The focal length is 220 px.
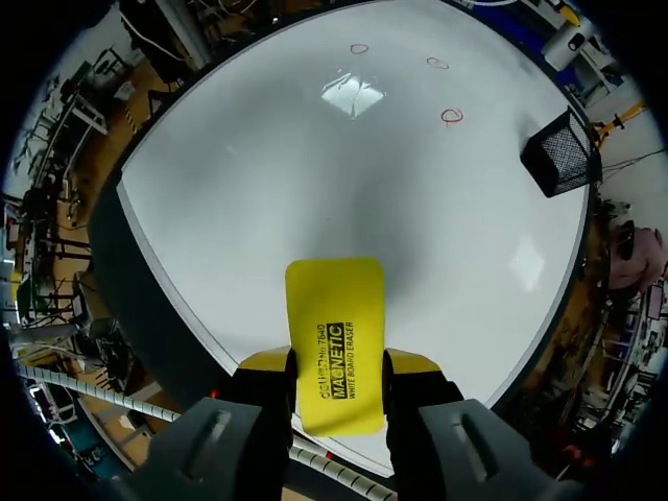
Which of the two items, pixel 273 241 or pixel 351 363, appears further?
pixel 273 241

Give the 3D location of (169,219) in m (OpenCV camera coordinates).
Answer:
(-0.185, -0.039, 0.185)

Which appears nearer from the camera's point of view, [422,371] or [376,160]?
[422,371]

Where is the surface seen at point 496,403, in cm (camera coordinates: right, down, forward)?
(19.1, 18.0, 17.0)

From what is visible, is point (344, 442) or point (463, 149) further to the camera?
point (463, 149)

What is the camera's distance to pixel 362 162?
0.187 metres

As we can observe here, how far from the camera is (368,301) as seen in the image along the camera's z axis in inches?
3.82

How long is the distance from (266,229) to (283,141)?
0.089 metres

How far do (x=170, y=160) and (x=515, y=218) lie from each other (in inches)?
16.01

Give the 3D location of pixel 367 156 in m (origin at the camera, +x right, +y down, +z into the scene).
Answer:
(0.026, -0.092, 0.188)

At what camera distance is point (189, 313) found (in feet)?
0.583

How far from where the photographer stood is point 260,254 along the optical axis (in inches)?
7.16

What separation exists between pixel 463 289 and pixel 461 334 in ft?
0.142

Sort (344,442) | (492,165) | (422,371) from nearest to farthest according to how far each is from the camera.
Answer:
(422,371), (344,442), (492,165)

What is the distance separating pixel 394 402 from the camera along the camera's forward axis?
6.2 centimetres

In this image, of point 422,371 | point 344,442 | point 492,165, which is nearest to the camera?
point 422,371

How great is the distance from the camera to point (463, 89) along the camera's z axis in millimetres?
197

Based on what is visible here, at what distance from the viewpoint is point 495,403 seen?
0.170m

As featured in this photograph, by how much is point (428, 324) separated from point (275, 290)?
0.449ft

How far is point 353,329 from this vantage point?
0.310ft

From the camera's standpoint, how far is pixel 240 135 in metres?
0.191

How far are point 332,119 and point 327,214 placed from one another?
0.102 m

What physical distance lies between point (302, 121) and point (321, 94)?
0.045 meters
